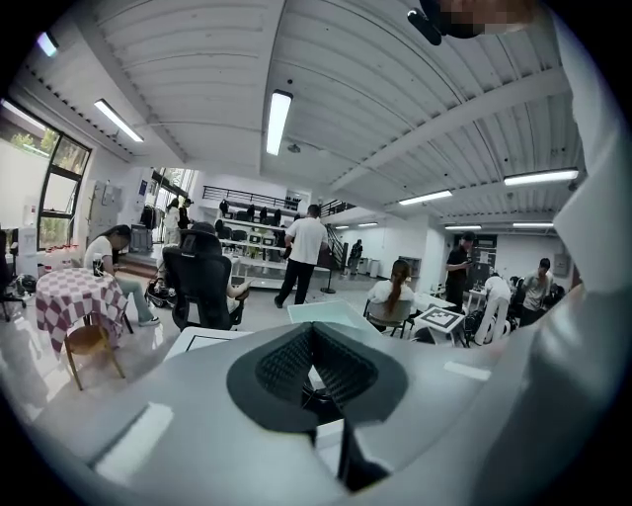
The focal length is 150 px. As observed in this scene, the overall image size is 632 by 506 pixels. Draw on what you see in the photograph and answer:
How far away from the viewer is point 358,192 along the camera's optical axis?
13.223 feet

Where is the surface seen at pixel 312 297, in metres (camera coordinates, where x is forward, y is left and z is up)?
(3.369, 0.043, -1.096)

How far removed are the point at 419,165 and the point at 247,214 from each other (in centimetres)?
349.6

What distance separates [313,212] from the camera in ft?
7.435

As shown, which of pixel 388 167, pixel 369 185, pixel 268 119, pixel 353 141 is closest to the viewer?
pixel 268 119

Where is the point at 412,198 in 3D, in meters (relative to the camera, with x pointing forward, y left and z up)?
(2.741, -2.079, 1.123)

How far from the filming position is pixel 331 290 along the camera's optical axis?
4.048 meters

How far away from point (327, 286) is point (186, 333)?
4.208m

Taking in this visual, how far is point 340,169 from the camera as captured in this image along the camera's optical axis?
3.017m

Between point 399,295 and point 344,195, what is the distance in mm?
3499

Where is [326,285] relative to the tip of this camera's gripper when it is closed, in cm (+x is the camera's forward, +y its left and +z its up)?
(433.2, -35.5, -98.8)

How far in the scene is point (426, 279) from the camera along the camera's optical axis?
4.390 meters

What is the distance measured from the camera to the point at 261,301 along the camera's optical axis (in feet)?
8.810

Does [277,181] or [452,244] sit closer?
[277,181]

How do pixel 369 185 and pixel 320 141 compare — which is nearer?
pixel 320 141

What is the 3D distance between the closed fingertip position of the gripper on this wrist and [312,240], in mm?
2096

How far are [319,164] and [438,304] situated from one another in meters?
3.304

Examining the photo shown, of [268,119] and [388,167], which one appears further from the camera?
[388,167]

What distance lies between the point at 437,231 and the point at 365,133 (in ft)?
14.735

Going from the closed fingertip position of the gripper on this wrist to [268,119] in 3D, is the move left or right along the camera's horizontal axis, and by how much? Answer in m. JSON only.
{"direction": "left", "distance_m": 0.623}

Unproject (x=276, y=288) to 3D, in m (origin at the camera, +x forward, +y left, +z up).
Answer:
(3.399, 0.882, -0.879)

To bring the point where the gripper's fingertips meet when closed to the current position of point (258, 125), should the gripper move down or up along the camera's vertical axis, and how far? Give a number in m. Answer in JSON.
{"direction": "up", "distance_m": 1.913}

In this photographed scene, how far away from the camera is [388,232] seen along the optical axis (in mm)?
5197

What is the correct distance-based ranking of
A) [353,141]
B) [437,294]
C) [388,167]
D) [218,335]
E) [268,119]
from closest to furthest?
[218,335] < [268,119] < [353,141] < [388,167] < [437,294]

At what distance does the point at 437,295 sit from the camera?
431.8 cm

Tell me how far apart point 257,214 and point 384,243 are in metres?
4.503

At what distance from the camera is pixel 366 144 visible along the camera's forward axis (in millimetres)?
2053
